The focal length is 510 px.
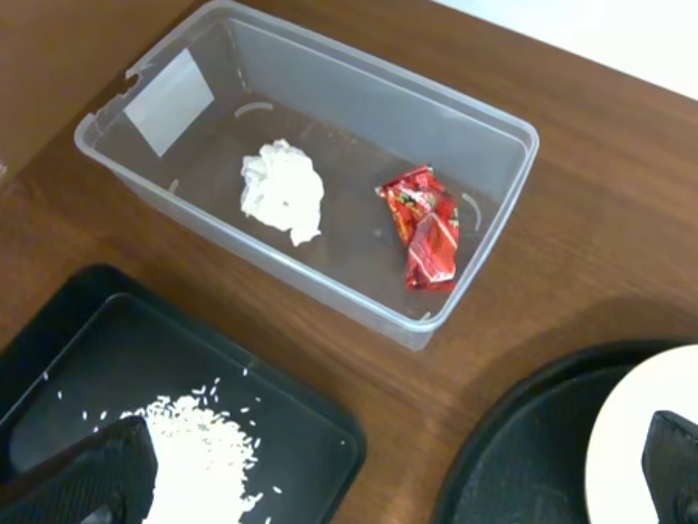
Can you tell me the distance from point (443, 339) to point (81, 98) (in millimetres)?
438

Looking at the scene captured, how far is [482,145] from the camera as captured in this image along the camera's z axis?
0.410 metres

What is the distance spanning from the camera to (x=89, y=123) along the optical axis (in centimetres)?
39.8

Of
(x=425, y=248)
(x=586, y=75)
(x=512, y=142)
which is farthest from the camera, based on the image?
(x=586, y=75)

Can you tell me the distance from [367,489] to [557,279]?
22.9 cm

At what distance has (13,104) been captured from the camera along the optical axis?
487 millimetres

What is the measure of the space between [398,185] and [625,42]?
0.290 meters

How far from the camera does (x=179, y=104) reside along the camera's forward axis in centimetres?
47.0

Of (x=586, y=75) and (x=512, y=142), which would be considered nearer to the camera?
(x=512, y=142)

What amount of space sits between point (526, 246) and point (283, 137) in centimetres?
25.4

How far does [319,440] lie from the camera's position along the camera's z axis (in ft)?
1.240

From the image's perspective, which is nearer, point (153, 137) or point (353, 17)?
point (153, 137)

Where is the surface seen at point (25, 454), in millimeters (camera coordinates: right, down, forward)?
(-236, 142, 397)

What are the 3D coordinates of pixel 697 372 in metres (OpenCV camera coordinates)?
(0.245, 0.078, 0.328)

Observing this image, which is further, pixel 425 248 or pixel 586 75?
pixel 586 75

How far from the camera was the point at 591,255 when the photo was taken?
423 millimetres

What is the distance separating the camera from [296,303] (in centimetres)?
43.2

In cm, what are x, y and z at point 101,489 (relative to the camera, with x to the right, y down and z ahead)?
(-3.9, 3.6, 8.4)

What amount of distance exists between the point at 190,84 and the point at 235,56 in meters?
0.057

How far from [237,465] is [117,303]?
170 mm

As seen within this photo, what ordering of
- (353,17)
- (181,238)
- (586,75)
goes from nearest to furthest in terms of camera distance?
(181,238), (586,75), (353,17)

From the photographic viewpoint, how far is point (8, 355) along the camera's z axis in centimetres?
39.8

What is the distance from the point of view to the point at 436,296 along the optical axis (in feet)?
1.363
